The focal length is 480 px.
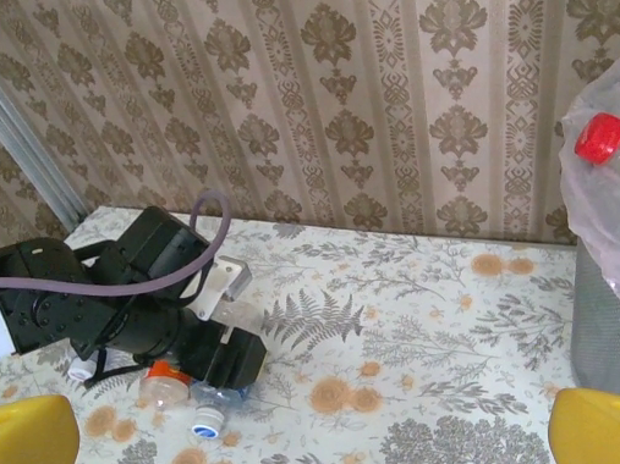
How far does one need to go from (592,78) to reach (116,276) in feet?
1.64

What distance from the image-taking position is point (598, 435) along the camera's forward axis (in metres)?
0.08

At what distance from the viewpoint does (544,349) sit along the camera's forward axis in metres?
0.52

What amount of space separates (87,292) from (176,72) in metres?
0.43

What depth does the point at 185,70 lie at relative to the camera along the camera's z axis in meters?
0.67

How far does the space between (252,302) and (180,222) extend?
11.44 inches

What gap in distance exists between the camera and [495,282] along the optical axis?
60.0 cm

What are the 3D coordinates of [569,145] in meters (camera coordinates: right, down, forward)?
(0.177, -0.059, 0.325)

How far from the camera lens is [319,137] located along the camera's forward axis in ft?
2.19

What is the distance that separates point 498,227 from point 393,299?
186 millimetres

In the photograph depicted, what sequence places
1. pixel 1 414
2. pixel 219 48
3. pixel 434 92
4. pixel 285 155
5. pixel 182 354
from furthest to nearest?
1. pixel 285 155
2. pixel 219 48
3. pixel 434 92
4. pixel 182 354
5. pixel 1 414

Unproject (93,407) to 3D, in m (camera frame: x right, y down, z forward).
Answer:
(-0.278, 0.225, 0.607)

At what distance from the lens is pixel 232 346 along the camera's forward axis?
48.3cm

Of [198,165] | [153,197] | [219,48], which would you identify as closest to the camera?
[219,48]

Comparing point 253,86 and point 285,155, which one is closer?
point 253,86

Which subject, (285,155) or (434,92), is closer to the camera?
(434,92)

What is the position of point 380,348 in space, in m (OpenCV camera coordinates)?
(0.085, 0.139, 0.570)

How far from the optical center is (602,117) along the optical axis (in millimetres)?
288

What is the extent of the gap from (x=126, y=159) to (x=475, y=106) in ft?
1.96

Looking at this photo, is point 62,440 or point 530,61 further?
point 530,61

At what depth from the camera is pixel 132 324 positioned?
0.39 m

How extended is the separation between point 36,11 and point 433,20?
565mm

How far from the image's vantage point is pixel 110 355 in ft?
2.18
